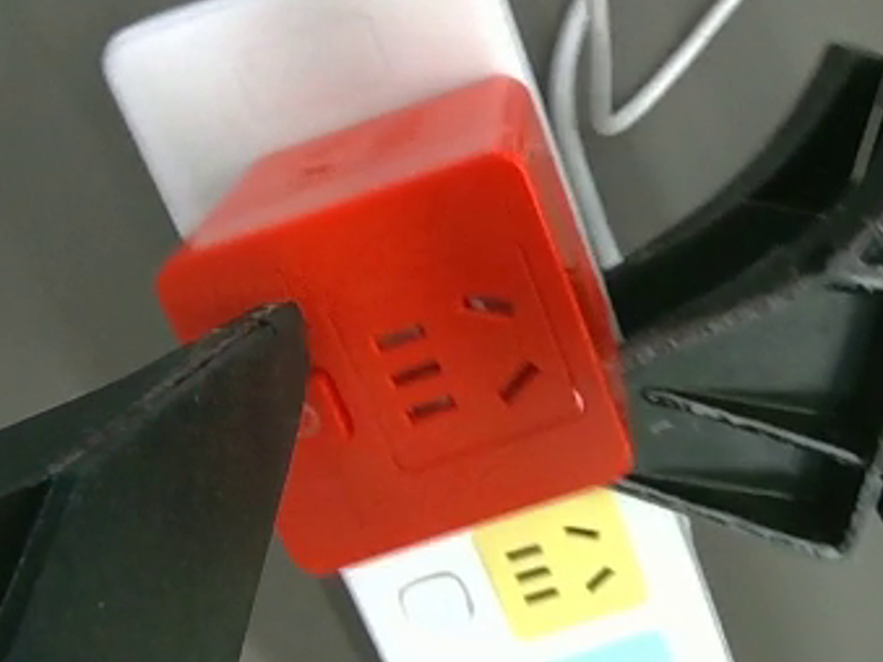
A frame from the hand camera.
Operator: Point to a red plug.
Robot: column 407, row 324
